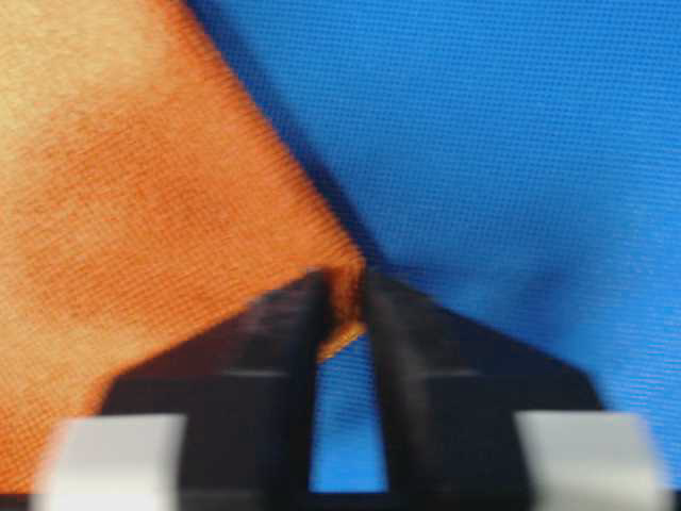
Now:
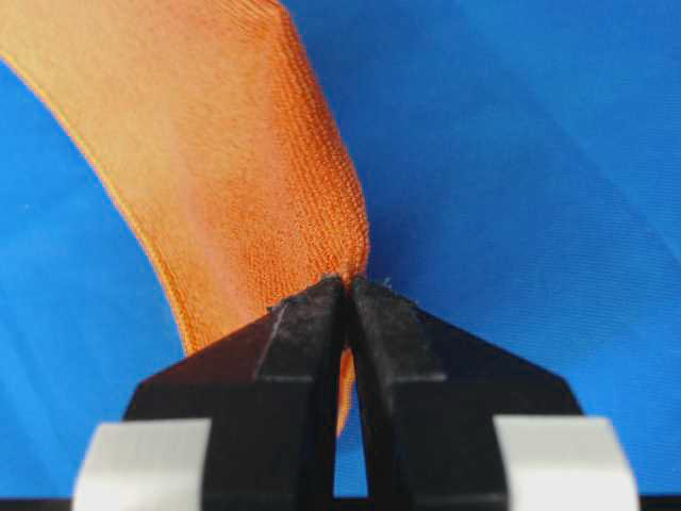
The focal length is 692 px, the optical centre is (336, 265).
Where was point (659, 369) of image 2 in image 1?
out of view
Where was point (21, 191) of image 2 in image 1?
out of view
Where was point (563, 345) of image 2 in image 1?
[620, 234]
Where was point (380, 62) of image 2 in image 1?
out of view
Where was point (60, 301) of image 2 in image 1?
out of view
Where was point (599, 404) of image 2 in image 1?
[671, 327]
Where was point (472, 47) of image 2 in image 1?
out of view
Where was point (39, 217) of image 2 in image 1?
out of view
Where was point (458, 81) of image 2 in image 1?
out of view
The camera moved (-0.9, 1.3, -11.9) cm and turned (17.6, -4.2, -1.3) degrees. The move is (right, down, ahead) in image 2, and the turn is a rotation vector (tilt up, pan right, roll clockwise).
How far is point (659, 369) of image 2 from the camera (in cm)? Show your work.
Match in image 1: out of view, so can't triangulate
Estimated depth ≈ 26.9 cm
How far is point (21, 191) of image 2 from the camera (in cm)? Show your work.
Match in image 1: out of view, so can't triangulate
Estimated depth ≈ 32.3 cm
